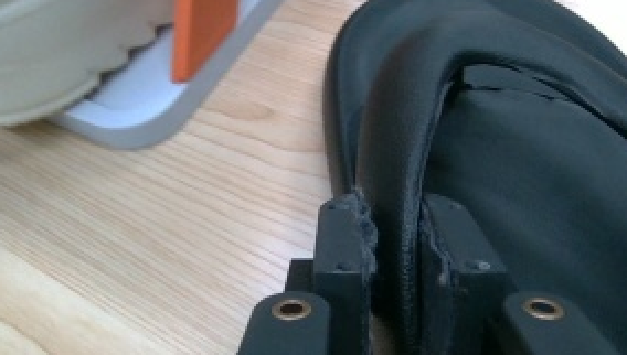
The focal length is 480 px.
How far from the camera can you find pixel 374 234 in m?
0.093

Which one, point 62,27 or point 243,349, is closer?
point 243,349

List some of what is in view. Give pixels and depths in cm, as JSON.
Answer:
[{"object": "black sandal", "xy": [546, 186], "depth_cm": 15.7}]

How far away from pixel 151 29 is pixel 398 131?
0.461 feet

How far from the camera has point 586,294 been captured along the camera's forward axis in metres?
0.132

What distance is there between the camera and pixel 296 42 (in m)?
0.219

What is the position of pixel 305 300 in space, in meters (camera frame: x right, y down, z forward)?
(-0.001, 0.019, 0.072)

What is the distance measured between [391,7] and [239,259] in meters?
0.123

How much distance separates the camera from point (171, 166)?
18.9cm

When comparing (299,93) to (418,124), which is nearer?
(418,124)

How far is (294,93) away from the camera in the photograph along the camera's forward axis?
202mm

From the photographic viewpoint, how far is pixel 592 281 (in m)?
0.135

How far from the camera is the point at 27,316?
0.161m

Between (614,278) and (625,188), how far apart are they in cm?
3.5

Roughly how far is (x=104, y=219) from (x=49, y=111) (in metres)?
0.046

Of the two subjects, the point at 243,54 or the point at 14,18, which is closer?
the point at 14,18

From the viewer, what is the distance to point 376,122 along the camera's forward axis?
0.115 meters

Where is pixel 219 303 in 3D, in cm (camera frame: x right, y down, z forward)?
(-3.0, 4.0, 15.4)
